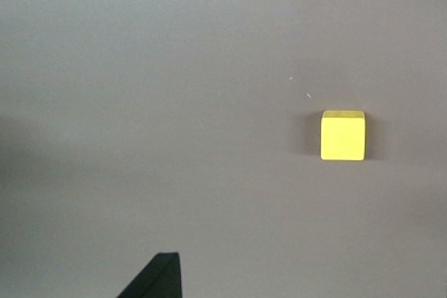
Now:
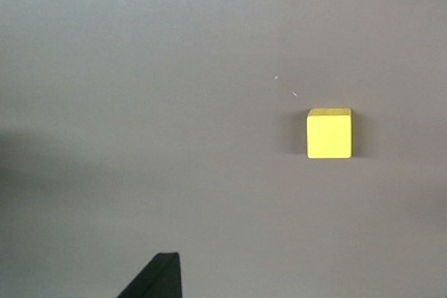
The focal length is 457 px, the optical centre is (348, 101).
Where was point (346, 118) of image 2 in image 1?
[360, 120]
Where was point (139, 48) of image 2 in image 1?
[155, 45]
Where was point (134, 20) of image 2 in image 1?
[151, 17]
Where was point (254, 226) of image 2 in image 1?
[264, 225]
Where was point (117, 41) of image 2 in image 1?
[133, 38]
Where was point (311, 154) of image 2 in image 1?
[324, 156]
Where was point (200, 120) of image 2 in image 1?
[214, 119]
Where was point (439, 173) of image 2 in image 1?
out of view
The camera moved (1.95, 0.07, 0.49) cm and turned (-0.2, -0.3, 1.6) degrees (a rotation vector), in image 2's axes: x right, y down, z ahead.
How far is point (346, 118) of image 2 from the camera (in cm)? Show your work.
Same point in image 1: (360, 120)
Lens distortion: small
With the camera's turn undone = (360, 120) rotated by (0.2, 0.3, -1.6) degrees = (363, 118)
Shift in x = 363 - 346 = 17 px
Pixels from centre = 363 - 348 = 15 px
Depth = (focal length * move right - pixels from centre * move ahead) / shift = (457 * 1.95 - 15 * 0.49) / 17 = (891.15 - 7.35) / 17 = 883.8 / 17 = 52.0 cm
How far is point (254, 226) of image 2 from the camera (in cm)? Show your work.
Same point in image 1: (264, 225)
Lens distortion: small
With the camera's turn undone = (264, 225) rotated by (0.2, 0.3, -1.6) degrees = (270, 225)
Shift in x = 270 - 254 = 16 px
Pixels from centre = 270 - 348 = -78 px
Depth = (focal length * move right - pixels from centre * move ahead) / shift = (457 * 1.95 - (-78) * 0.49) / 16 = (891.15 - (-38.22)) / 16 = 929.37 / 16 = 58.1 cm
